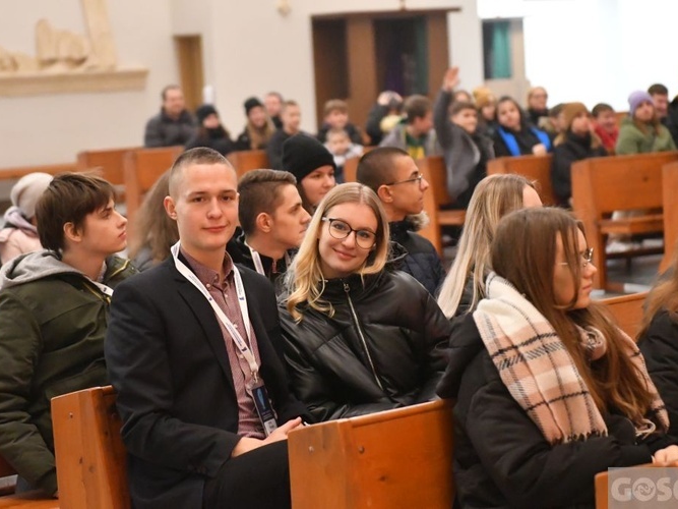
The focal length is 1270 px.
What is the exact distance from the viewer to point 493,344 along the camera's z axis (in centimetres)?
293

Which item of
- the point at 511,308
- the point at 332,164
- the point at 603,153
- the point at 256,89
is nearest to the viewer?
the point at 511,308

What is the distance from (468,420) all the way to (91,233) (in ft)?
4.91

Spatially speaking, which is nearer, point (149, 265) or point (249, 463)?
point (249, 463)

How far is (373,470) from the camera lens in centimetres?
304

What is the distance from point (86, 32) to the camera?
16.7 meters

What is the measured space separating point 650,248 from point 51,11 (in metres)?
9.50

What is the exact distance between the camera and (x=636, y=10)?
1974cm

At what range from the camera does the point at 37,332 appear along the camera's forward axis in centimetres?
376

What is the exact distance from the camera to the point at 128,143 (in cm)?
1733

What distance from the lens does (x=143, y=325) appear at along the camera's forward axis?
325cm

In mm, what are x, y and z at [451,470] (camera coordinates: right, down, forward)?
(288, 551, 3225)

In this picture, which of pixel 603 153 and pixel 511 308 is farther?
pixel 603 153

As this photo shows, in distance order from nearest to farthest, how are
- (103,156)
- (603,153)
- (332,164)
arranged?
(332,164) < (603,153) < (103,156)

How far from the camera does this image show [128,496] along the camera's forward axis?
345cm

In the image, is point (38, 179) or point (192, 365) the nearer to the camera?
point (192, 365)

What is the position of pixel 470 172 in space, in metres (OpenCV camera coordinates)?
(1.03, -0.64, 9.96)

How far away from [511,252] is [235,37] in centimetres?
1445

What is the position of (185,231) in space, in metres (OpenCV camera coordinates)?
(-0.41, -0.06, 3.41)

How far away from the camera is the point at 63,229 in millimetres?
3931

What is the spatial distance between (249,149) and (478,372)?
34.8 feet

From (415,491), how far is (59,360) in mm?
1249

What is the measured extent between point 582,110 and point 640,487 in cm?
790
